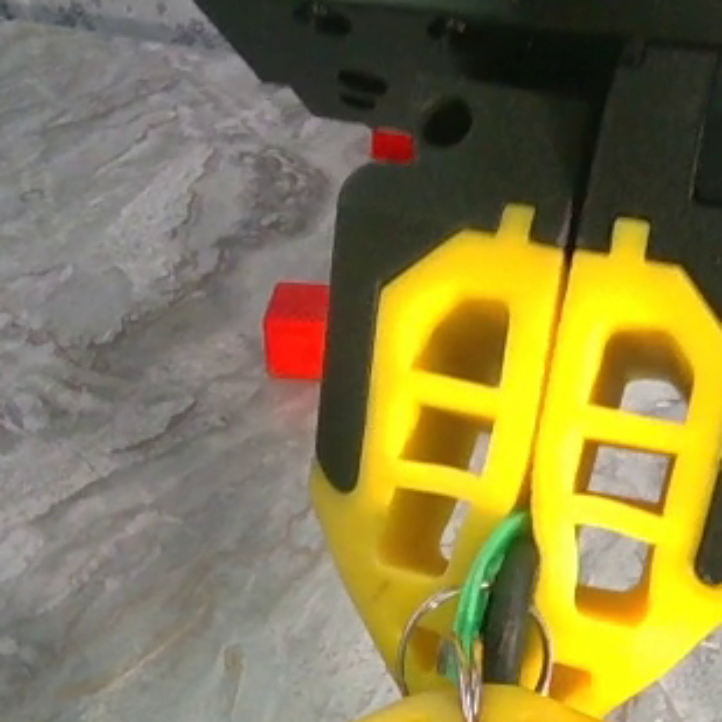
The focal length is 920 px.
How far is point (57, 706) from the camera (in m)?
0.26
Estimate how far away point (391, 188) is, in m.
0.10
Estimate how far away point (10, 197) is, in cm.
48.8
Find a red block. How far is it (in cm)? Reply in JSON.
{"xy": [297, 304], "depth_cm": 37.4}
